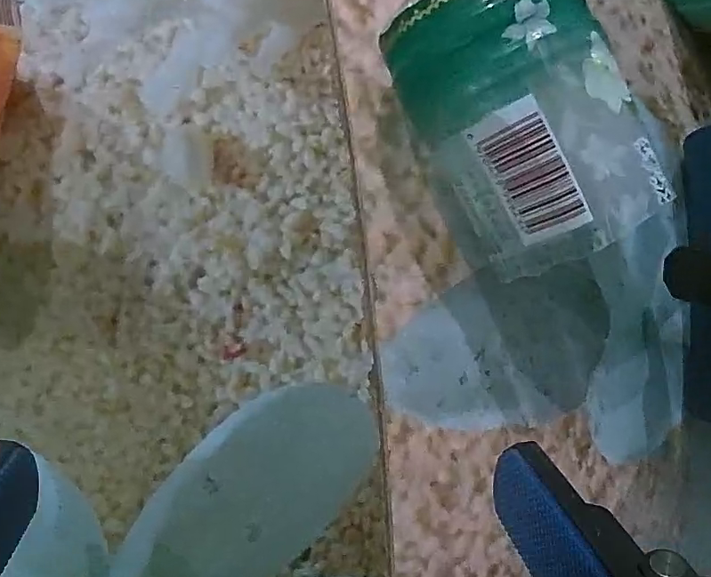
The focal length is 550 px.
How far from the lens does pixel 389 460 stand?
0.163 meters

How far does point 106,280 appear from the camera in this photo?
143mm

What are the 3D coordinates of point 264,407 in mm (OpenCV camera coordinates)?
(-26, 34, 153)

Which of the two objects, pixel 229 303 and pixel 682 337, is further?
pixel 682 337

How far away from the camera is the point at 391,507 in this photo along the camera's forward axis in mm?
163

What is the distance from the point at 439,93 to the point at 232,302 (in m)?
0.081

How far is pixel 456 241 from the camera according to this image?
175 millimetres

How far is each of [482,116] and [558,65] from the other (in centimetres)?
2.3

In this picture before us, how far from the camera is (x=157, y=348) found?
0.146 meters

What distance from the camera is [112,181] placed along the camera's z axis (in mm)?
145

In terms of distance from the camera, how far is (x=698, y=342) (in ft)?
0.647

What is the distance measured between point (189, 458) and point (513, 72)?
13.4cm

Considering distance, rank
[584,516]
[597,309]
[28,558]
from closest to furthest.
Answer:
1. [584,516]
2. [28,558]
3. [597,309]

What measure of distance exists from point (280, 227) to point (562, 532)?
0.367 ft

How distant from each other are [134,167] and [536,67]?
0.369ft

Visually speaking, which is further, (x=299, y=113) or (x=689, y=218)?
(x=689, y=218)

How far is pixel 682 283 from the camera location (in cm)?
17.3

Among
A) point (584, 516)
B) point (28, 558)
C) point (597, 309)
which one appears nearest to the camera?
point (584, 516)

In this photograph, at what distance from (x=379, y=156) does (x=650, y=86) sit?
14.5 centimetres

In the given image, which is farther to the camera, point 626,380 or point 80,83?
point 626,380

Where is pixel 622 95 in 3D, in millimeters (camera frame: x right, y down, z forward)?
(70, -48, 122)

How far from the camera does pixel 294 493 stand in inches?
6.07

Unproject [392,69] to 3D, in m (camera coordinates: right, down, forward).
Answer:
(0.012, -0.061, 0.144)
